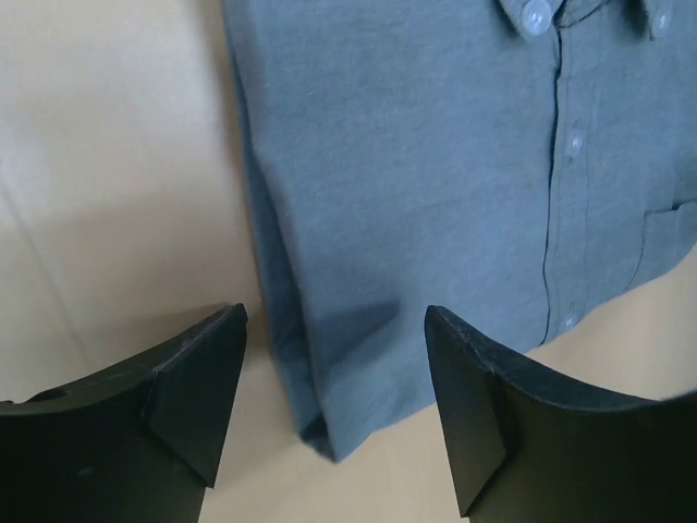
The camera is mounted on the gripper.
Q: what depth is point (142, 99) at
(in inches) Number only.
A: 4.7
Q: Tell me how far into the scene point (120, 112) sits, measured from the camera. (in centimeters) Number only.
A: 11.6
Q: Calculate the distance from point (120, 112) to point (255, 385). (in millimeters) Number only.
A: 101
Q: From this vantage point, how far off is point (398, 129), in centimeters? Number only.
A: 14.4
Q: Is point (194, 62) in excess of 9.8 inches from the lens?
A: No.
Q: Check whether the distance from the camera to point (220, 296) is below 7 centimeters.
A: No.
